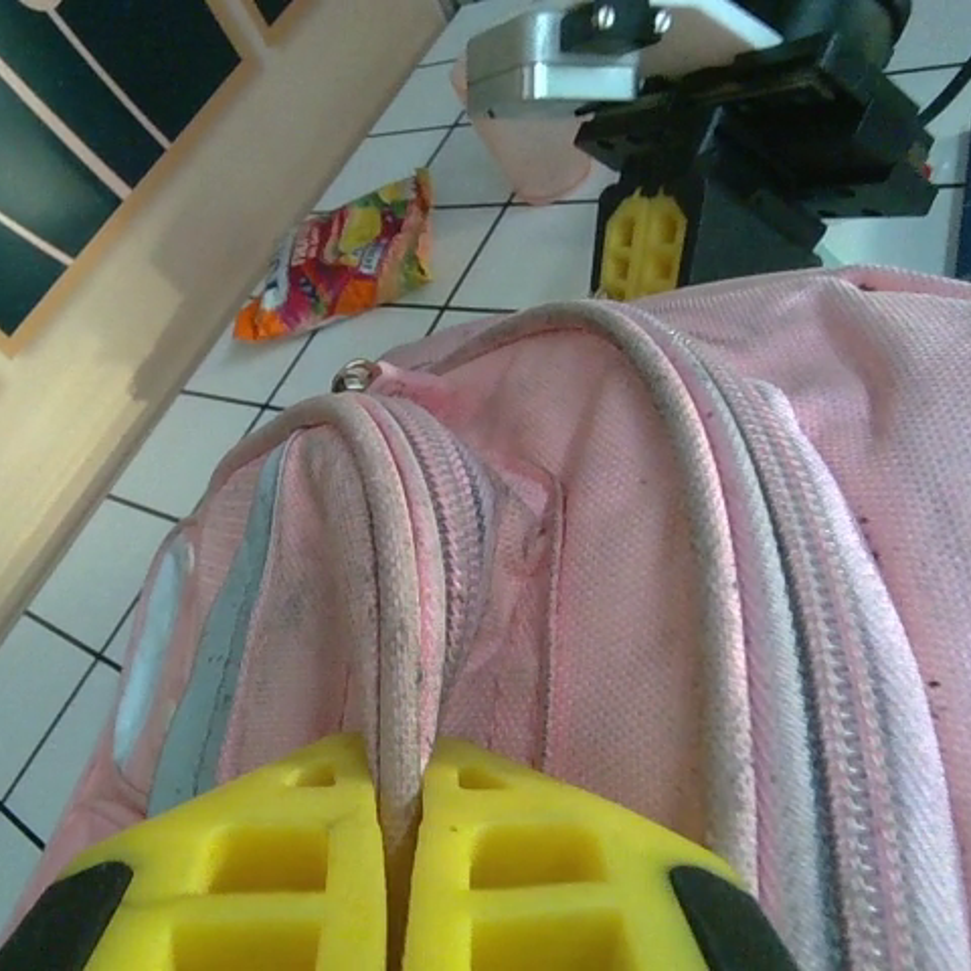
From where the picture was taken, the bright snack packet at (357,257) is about 55.4 centimetres away.
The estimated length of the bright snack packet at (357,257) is 14.0 centimetres.
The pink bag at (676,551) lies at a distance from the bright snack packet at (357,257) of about 49.4 centimetres.
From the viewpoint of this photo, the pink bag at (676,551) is 9.2 centimetres away.
